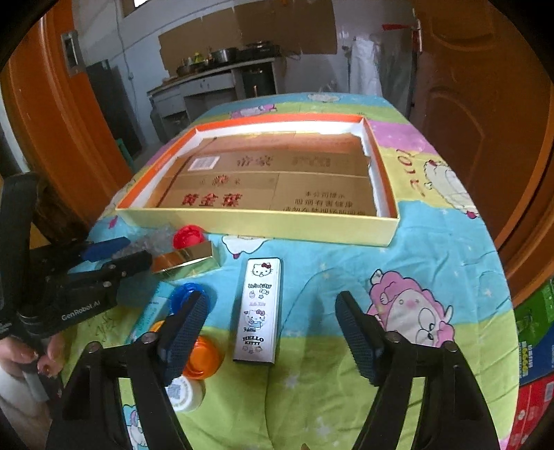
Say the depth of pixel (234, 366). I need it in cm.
Depth: 12.1 centimeters.
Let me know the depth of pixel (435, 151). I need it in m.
That's 0.256 meters.
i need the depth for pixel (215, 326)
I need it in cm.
The camera is 14.1 centimeters from pixel (215, 326).
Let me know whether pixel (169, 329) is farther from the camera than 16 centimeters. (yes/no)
No
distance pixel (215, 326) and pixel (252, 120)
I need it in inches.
Estimated: 12.4 inches.
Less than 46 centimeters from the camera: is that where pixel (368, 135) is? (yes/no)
Yes
